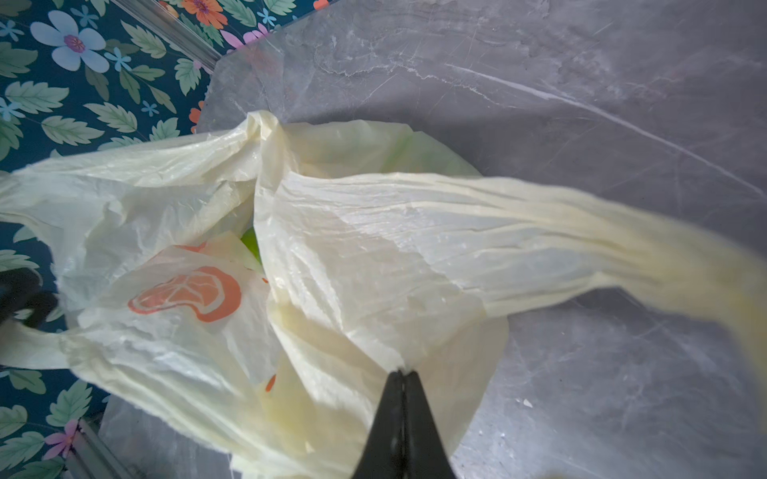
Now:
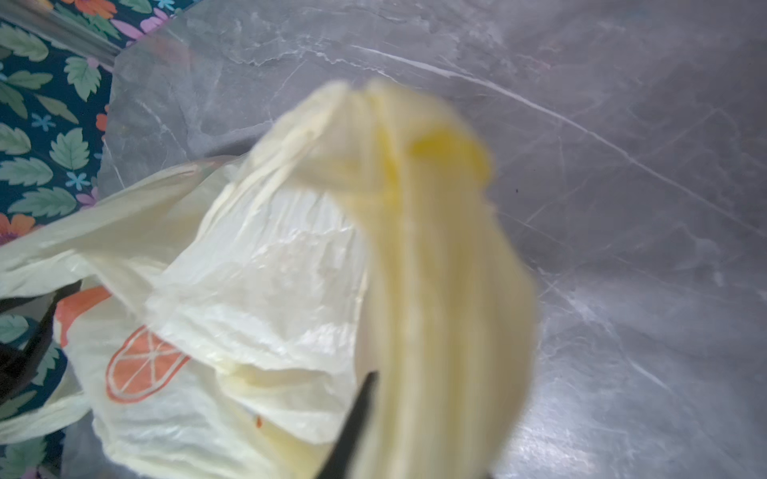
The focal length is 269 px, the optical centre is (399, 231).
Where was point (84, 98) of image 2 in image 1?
[184, 93]
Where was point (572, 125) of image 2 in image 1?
[692, 156]
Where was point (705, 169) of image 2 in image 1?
out of view
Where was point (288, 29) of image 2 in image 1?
[381, 46]
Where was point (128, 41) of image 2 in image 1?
[229, 49]
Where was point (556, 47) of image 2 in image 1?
[674, 78]
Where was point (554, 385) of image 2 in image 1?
[659, 440]
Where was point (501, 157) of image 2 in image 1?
[604, 182]
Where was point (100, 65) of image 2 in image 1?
[202, 67]
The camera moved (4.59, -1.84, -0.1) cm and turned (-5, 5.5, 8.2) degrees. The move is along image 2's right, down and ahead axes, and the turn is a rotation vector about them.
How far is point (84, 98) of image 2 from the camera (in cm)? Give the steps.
Match in image 1: (184, 93)
Lens distortion: small, but non-square pixels can throw off triangulation
Depth ≈ 54.3 cm
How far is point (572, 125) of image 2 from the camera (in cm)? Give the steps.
Match in image 1: (692, 156)
Lens distortion: small
Corrected for the turn = (692, 156) rotated by (5, -5.5, -8.2) degrees = (635, 101)
Disparity in x = 635 - 572 = 63 px
Pixels from centre = 635 - 399 = 236 px
Depth = (focal length · move right - pixels from centre · move ahead) / disparity = (269 · 4.59 - 236 · (-0.1)) / 63 = (1234.71 - (-23.6)) / 63 = 1258.31 / 63 = 20.0 cm
